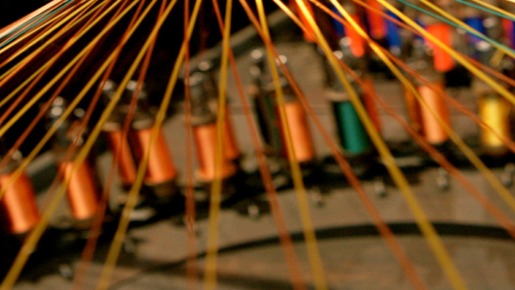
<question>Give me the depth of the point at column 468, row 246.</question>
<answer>Roughly 1.002 m.</answer>
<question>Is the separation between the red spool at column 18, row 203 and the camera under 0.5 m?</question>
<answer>No.</answer>
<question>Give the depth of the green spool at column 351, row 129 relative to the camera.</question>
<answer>Roughly 1.094 m.</answer>
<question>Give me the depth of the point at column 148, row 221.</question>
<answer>Roughly 1.114 m.</answer>
